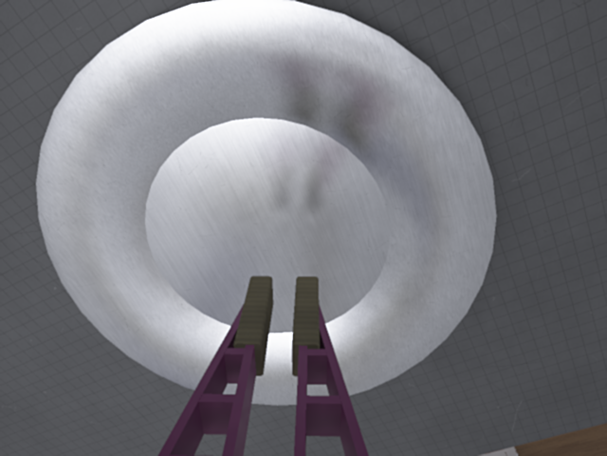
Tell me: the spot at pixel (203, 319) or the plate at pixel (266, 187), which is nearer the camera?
the plate at pixel (266, 187)
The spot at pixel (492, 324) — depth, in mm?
Its depth is about 236 millimeters.
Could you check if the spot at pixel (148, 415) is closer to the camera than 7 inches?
No.
